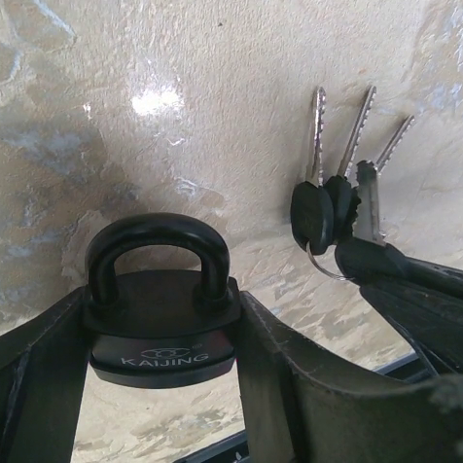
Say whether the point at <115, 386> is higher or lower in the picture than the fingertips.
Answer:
lower
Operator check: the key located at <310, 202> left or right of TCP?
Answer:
right
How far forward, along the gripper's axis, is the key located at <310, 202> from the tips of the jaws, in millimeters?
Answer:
about 25 millimeters
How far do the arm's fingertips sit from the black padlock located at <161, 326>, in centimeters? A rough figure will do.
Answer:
about 3 centimeters
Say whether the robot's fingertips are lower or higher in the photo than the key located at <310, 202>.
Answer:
lower
